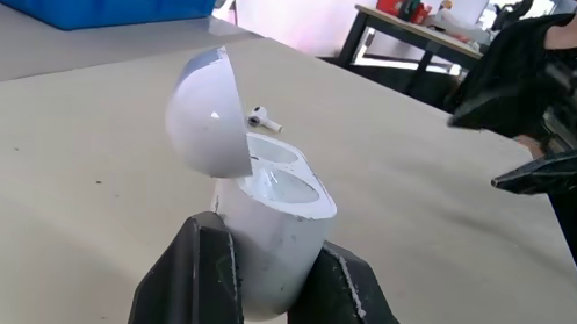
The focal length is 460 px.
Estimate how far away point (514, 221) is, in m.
0.356
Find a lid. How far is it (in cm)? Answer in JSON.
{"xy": [206, 119], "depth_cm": 7.3}
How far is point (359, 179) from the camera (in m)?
0.337
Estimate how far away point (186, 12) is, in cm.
61.2
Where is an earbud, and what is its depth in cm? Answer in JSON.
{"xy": [258, 119], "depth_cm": 36.3}
